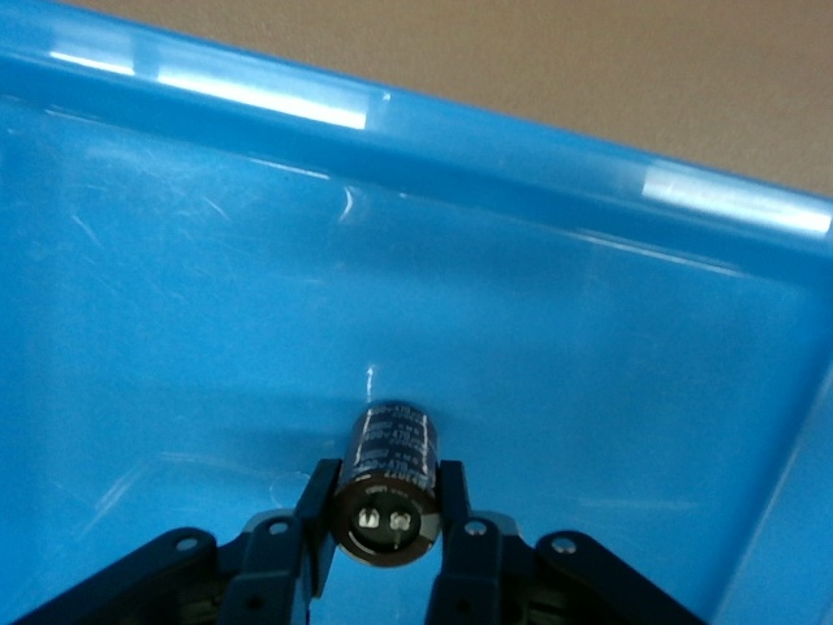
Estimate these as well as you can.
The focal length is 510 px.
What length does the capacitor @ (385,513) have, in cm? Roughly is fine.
About 5 cm.

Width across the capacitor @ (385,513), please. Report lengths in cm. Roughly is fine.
Something like 3 cm.

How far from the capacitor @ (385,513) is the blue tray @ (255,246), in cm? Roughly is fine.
I'd say 9 cm.

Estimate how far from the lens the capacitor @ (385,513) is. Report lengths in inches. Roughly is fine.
5 in, roughly.

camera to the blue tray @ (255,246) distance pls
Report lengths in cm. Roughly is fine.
Roughly 15 cm.

